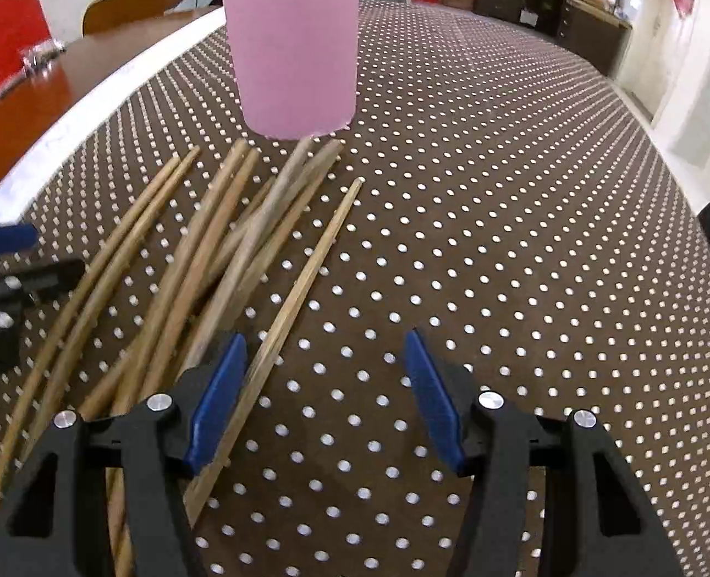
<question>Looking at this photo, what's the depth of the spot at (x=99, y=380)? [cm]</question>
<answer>roughly 11.3 cm</answer>
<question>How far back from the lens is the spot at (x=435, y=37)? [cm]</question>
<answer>roughly 29.9 cm</answer>
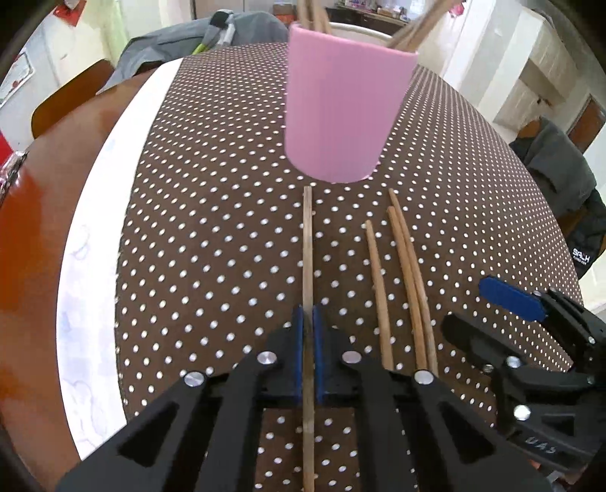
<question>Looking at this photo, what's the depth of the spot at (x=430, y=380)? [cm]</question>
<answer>roughly 5.9 cm</answer>
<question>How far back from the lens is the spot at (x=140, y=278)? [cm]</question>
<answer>roughly 11.3 cm</answer>
